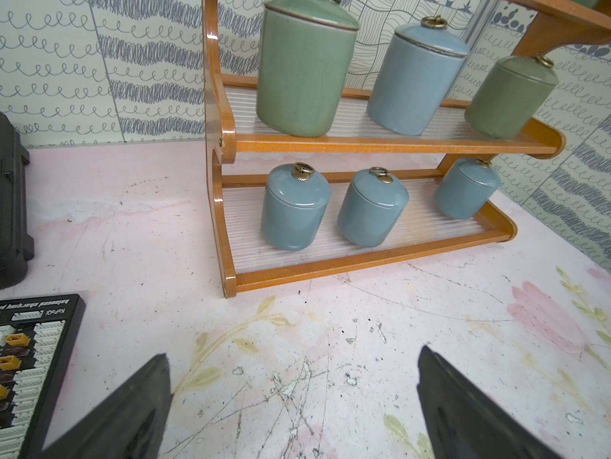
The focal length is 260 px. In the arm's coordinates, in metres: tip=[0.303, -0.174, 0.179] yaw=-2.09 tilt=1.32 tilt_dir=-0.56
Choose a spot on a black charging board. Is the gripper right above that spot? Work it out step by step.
Black charging board: at (2, 369)
Spot straight below the gripper: (257, 456)
Offset right in the image ≈ -0.199 m
Offset up in the image ≈ 0.038 m
Image right, in the arm's axes = (cos(yaw), sin(yaw)) = (cos(-2.09), sin(-2.09)) = (-0.496, -0.868)
Image up, in the arm's axes = (-sin(yaw), cos(yaw)) = (0.868, -0.496)
Move = offset right × image right + offset up × image up = -0.199 × (-0.496, -0.868) + 0.038 × (0.868, -0.496) = (0.132, 0.154) m
Target = tip + move = (0.303, -0.174) + (0.132, 0.154) = (0.435, -0.020) m
Distance to move = √(0.132² + 0.154²) = 0.203 m
Lined up (within 0.02 m)? 0.203 ≥ 0.02, so no
